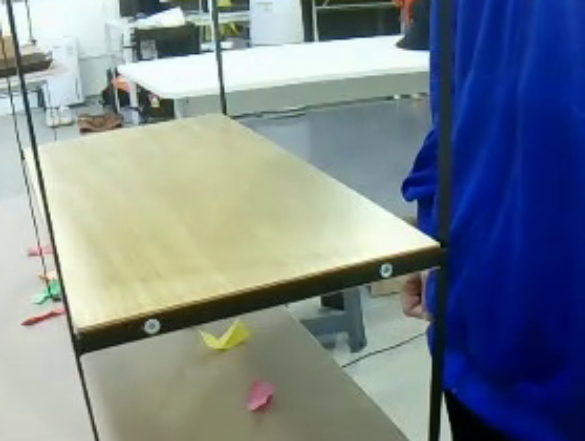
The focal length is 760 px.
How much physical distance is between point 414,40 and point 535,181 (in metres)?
1.993

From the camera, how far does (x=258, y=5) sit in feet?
17.787

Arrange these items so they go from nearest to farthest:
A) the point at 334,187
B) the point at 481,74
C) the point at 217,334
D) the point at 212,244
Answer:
the point at 212,244, the point at 334,187, the point at 481,74, the point at 217,334

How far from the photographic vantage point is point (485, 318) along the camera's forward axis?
62.4 cm

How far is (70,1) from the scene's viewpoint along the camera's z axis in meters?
6.295

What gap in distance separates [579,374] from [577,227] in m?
0.120

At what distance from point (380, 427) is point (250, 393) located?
10.9cm

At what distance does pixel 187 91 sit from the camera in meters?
1.857

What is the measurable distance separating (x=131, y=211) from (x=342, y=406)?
0.704 feet

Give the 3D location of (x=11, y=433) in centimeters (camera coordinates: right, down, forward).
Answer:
(-21.7, 15.9, 53.7)

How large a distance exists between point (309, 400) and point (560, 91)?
0.294m

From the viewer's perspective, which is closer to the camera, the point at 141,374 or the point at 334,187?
the point at 334,187

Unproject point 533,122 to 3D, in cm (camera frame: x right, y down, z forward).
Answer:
(17.1, -7.2, 51.9)

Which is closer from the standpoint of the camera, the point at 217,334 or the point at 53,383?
the point at 53,383

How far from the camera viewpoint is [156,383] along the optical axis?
597mm

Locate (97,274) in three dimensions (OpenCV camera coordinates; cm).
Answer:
(-10.7, 2.8, 40.6)

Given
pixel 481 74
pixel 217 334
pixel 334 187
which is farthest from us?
pixel 217 334

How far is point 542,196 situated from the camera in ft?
1.740

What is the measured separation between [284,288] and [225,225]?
92mm

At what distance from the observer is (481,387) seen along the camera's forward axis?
2.159 feet

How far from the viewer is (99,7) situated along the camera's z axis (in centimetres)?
639.9

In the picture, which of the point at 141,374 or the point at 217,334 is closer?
the point at 141,374

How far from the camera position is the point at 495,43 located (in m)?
0.571
